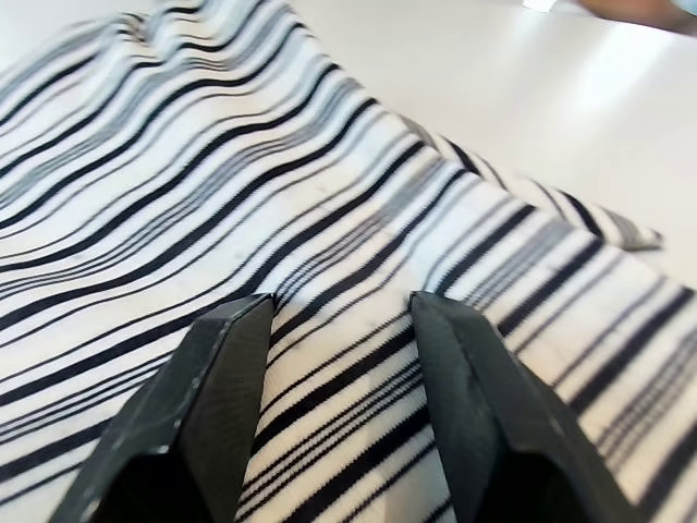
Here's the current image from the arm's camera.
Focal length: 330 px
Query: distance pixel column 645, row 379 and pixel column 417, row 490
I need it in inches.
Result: About 2.4 in, straight-line.
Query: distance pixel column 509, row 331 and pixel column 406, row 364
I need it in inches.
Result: About 1.1 in, straight-line.
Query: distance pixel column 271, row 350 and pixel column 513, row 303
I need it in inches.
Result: About 2.7 in, straight-line.
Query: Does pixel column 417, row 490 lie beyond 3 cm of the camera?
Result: Yes
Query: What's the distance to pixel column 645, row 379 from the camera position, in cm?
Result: Close to 8.0 cm.
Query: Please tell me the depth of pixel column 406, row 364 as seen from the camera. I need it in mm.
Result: Around 92 mm.
